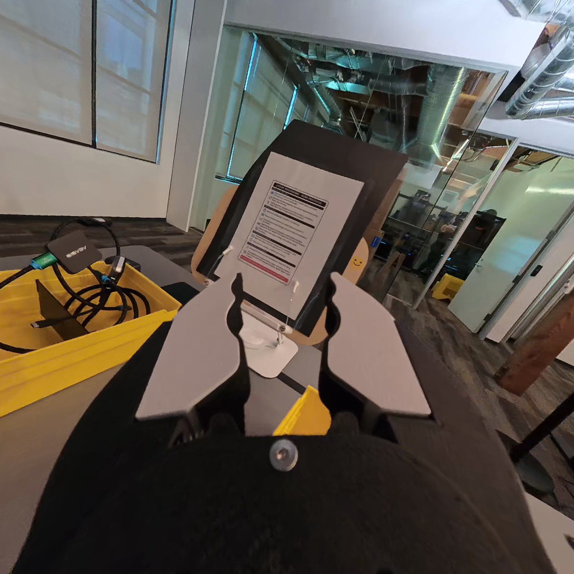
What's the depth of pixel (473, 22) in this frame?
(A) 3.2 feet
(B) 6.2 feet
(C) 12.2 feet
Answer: (B) 6.2 feet
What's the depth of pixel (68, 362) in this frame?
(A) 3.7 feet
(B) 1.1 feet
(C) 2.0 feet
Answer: (B) 1.1 feet
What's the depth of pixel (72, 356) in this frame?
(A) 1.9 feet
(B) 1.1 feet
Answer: (B) 1.1 feet
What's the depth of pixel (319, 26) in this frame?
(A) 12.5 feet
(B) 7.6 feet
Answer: (B) 7.6 feet
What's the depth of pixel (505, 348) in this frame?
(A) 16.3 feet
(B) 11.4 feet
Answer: (B) 11.4 feet
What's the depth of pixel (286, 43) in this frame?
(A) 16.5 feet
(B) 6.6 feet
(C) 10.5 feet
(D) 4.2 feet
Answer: (C) 10.5 feet
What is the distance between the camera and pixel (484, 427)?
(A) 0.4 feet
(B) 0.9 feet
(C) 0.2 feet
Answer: (C) 0.2 feet
